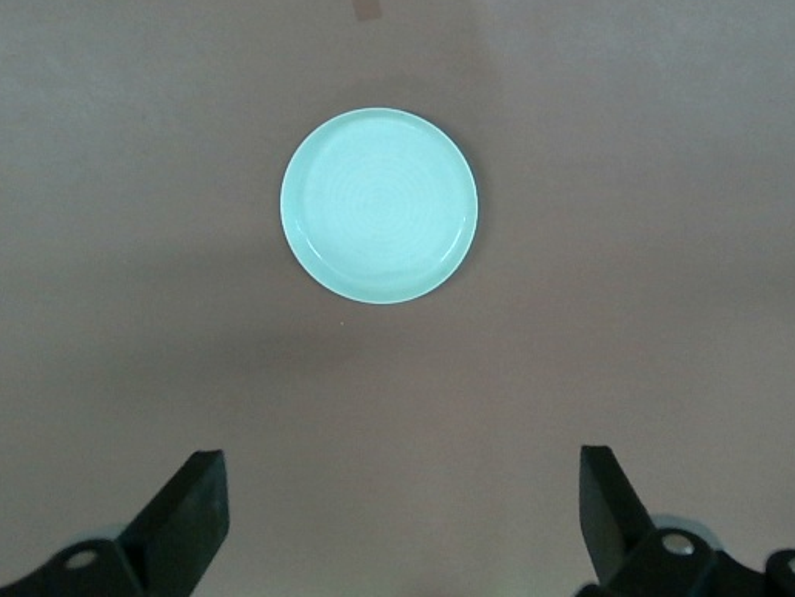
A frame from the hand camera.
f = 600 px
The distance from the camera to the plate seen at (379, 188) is 56.4 cm.
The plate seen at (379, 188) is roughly 18.4 cm across.
